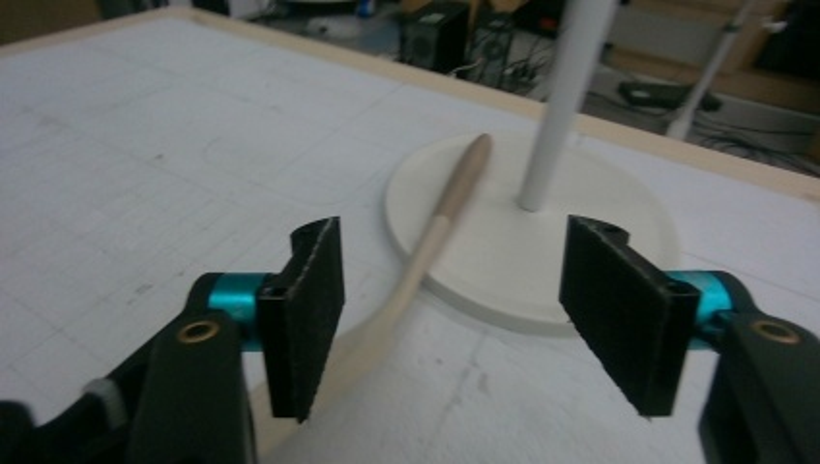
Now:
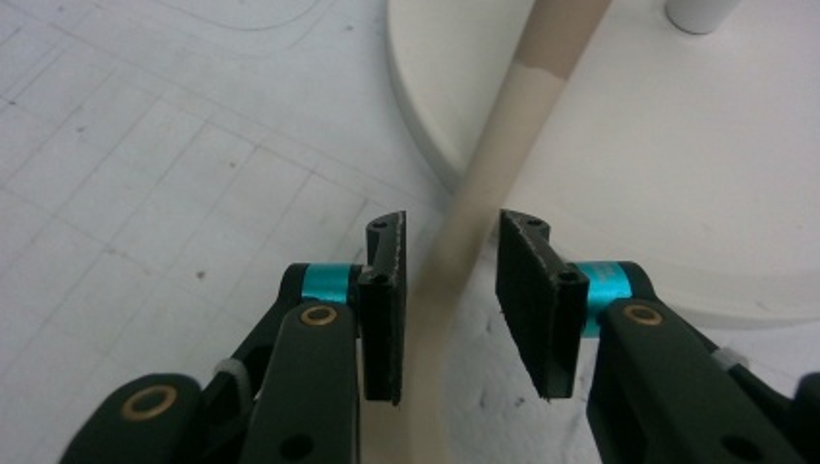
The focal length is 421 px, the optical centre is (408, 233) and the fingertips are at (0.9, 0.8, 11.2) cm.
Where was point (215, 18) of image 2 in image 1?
[302, 199]
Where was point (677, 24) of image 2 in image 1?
[522, 206]
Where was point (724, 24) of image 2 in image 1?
[544, 207]
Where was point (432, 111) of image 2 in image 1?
[403, 238]
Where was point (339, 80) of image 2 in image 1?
[359, 226]
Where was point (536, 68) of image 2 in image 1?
[440, 216]
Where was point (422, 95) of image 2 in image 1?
[397, 230]
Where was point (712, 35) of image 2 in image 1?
[538, 211]
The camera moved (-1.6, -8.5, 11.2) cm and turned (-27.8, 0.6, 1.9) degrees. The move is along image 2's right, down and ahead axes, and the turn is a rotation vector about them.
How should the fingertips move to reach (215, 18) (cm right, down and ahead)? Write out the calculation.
Match in image 1: (302, 199)
Lens distortion: small
Corrected for the turn = (302, 199) rotated by (27.8, -0.6, -1.9) degrees = (273, -30)
Shift in x = 273 - 215 = 58 px
Pixels from centre = 273 - 408 = -135 px
Depth = (focal length · move right - pixels from centre · move ahead) / shift = (421 · (-1.6) - (-135) · 11.2) / 58 = (-673.6 - (-1512)) / 58 = 838.4 / 58 = 14.5 cm
Right of the camera = (x - centre x) · depth / focal length = (215 - 408) · 14.5 / 421 = -6.6 cm
Down from the camera = (y - centre y) · depth / focal length = (18 - 233) · 14.5 / 421 = -7.4 cm
Offset = (right, down, depth) - fingertips = (-6.6, -7.4, 14.5) - (0.9, 0.8, 11.2) = (-7.5, -8.2, 3.3) cm
Is that point where the fingertips would close? no
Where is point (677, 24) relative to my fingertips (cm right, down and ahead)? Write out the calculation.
Match in image 1: (522, 206)
Lens distortion: small
Corrected for the turn = (522, 206) rotated by (27.8, -0.6, -1.9) degrees = (531, -29)
Shift in x = 531 - 677 = -146 px
Pixels from centre = 531 - 408 = 123 px
Depth = (focal length · move right - pixels from centre · move ahead) / shift = (421 · (-1.6) - 123 · 11.2) / (-146) = (-673.6 - 1377.6) / (-146) = -2051.2 / (-146) = 14.0 cm
Right of the camera ≈ 9.1 cm
Down from the camera ≈ -7.0 cm
Offset = (right, down, depth) - fingertips = (9.1, -7.0, 14.0) - (0.9, 0.8, 11.2) = (8.2, -7.8, 2.8) cm
Is that point where the fingertips would close? no
